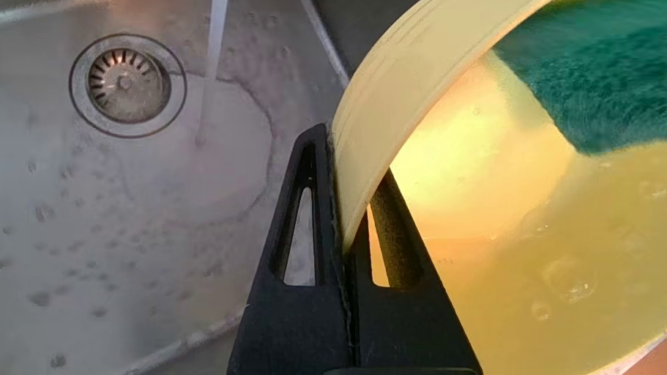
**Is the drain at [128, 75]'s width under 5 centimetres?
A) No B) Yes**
A) No

